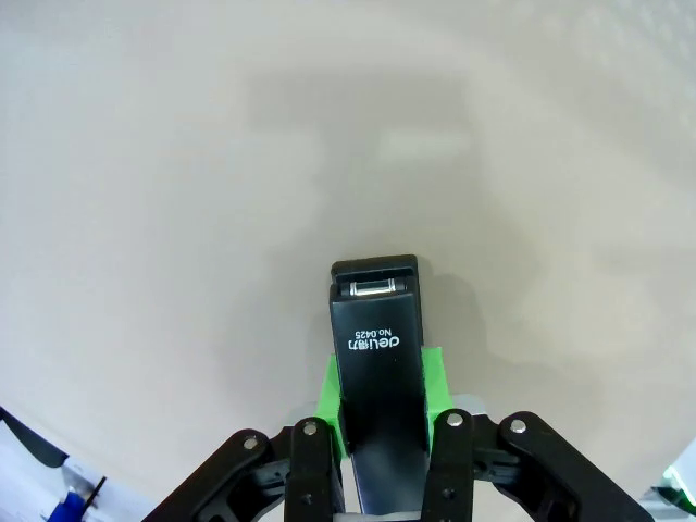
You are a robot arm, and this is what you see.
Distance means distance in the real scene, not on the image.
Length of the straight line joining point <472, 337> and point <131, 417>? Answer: 7.8 inches
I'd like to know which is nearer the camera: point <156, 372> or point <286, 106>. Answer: point <286, 106>
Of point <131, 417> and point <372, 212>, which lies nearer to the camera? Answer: point <372, 212>
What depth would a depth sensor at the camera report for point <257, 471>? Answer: 3.7 inches
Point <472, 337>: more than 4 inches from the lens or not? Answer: yep
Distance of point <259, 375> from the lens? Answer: 7.0 inches
